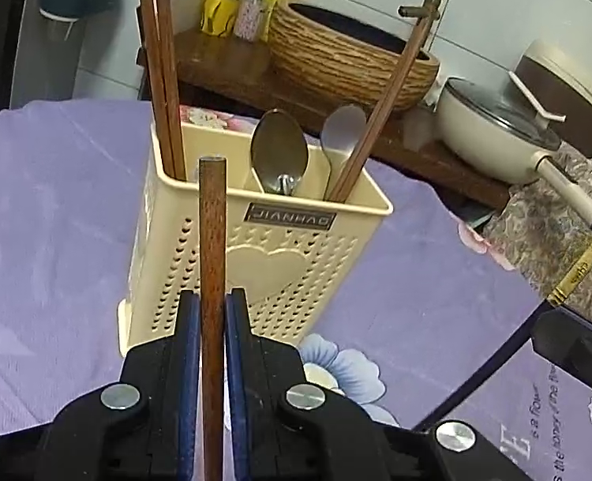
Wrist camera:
**Question:** How far away from the viewer does the woven basin at (342, 58) sit? In mm, please. No need to be exact. Answer in a sentence.
**Answer:** The depth is 848 mm.

**Question:** What's the depth to the pan at (500, 129)? In mm, please. No need to be exact. Answer in a sentence.
**Answer:** The pan at (500, 129) sits about 830 mm away.

**Question:** So how far away from us is the cream perforated utensil holder at (256, 256) in this picture? In mm, please. No need to be exact. Answer in a sentence.
**Answer:** It's 276 mm away.

**Question:** Which has the larger distance to the camera, point (410, 227) or the brown wooden chopstick at (212, 248)? Answer in a sentence.
**Answer:** I'd go with point (410, 227).

